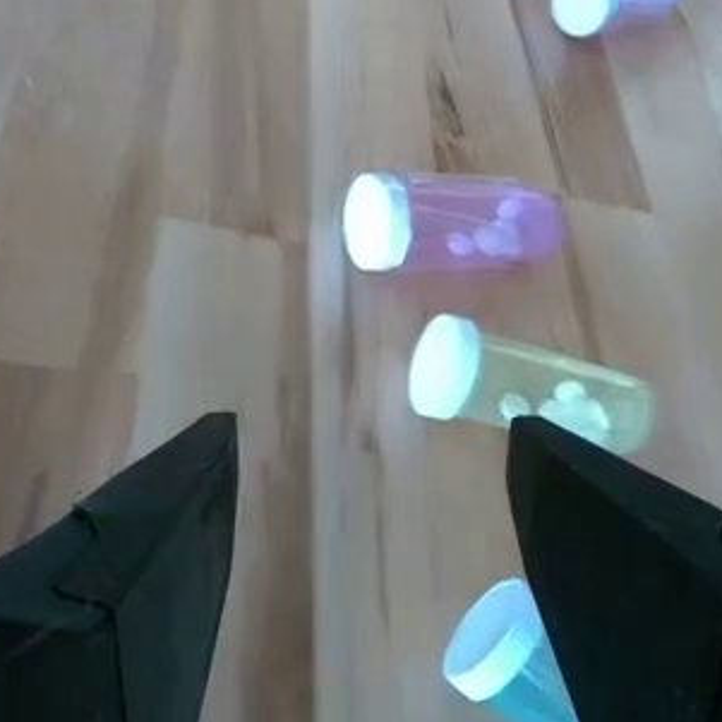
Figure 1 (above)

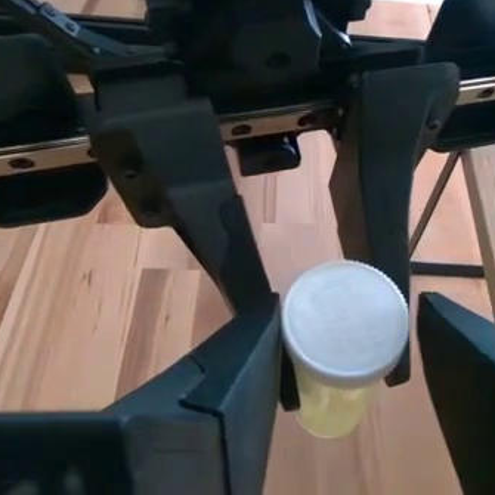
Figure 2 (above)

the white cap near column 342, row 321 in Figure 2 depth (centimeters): 10
